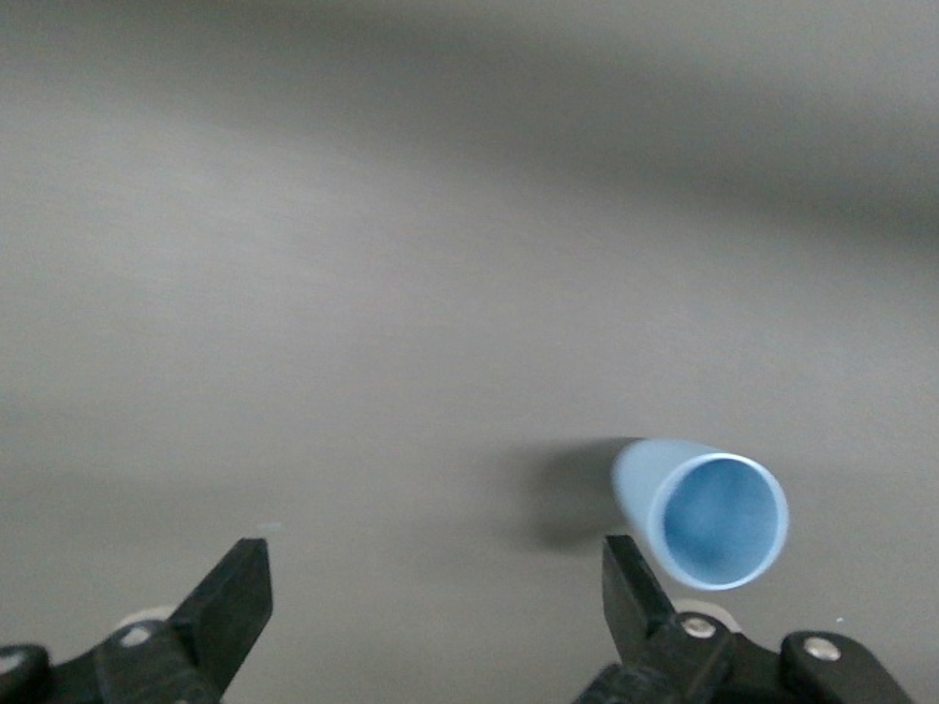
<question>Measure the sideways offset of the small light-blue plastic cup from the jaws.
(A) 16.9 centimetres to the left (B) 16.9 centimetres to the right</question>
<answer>B</answer>
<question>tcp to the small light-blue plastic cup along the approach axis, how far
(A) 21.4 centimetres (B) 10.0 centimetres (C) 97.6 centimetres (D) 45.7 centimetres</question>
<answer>A</answer>
